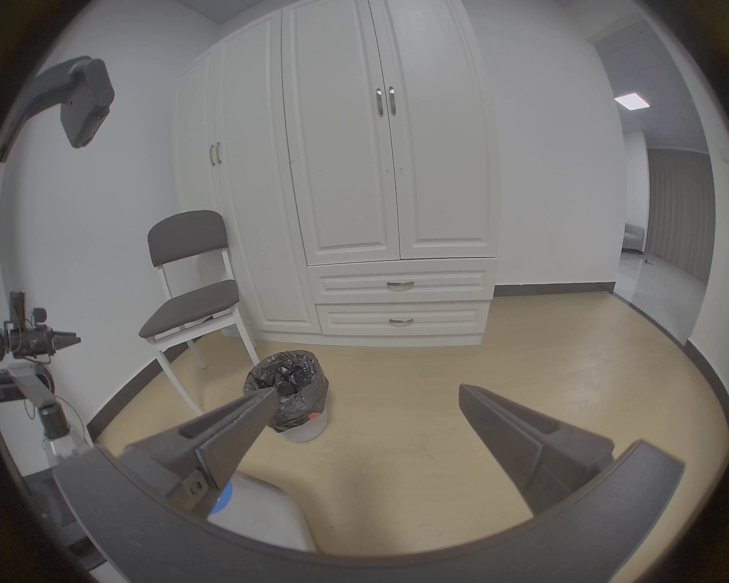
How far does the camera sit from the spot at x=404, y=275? 77.6 centimeters
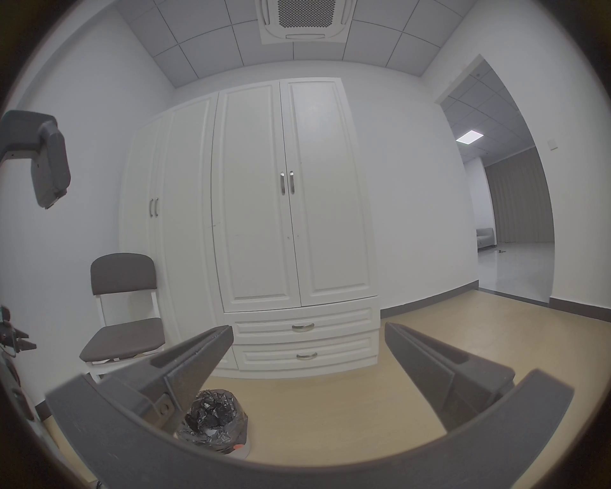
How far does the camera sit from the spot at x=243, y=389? 68.3 centimeters
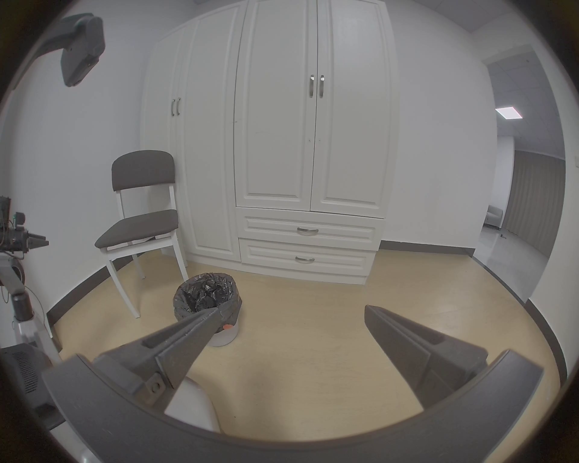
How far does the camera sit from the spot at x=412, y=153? 99.8 centimeters
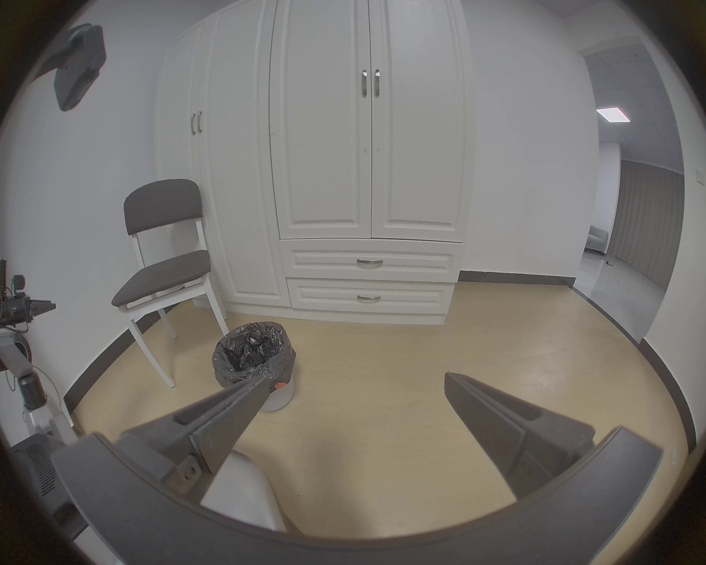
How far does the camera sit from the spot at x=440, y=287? 82.6 centimeters
